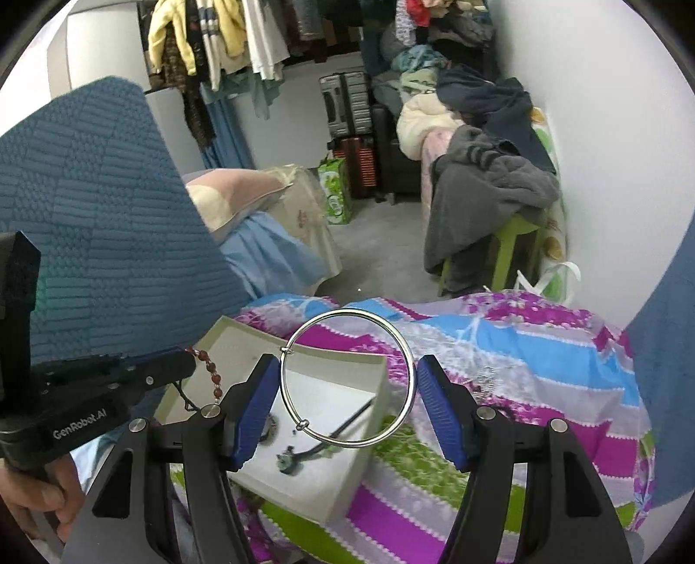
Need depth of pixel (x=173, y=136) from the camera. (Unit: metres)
1.626 metres.
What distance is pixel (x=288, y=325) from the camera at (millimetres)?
422 millimetres.
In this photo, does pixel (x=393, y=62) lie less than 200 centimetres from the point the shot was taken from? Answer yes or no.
Yes.
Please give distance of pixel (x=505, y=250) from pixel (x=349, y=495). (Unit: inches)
26.0 inches.
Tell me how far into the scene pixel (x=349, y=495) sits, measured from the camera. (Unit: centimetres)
20.1 centimetres.
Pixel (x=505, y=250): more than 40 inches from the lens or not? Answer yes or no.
No.
